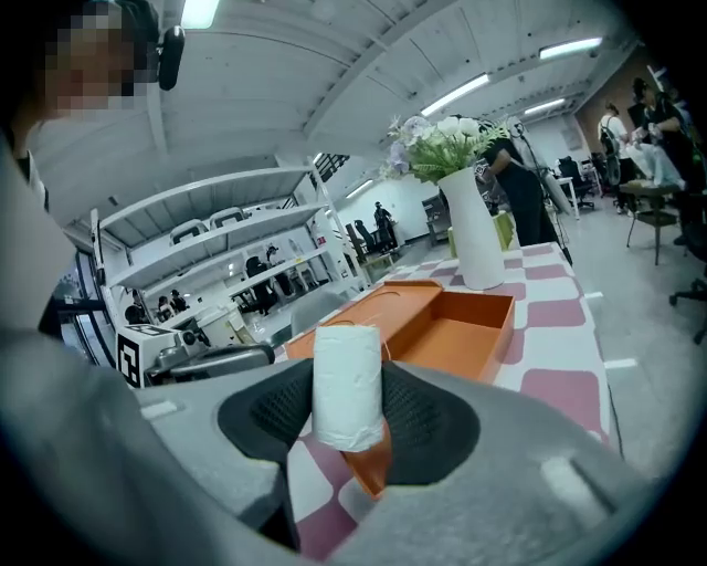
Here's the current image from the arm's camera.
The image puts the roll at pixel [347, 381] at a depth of 0.3 ft.
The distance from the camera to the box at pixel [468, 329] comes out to 0.7 ft.
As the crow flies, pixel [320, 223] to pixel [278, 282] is 11.1 ft.
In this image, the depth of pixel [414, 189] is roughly 13.5 ft.
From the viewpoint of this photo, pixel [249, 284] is 3.6 ft away.
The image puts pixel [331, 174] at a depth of 14.6 ft.
